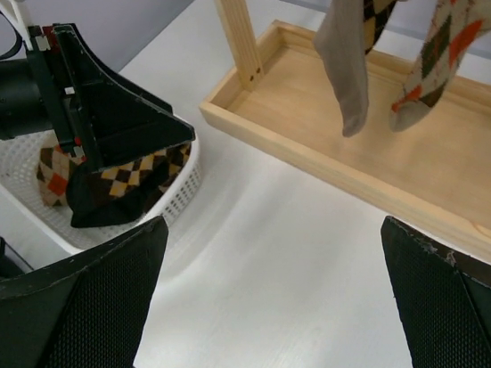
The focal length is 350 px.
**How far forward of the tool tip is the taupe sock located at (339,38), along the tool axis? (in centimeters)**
24.2 cm from the fingertips.

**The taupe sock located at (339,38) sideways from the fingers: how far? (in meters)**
Around 0.062 m to the right.

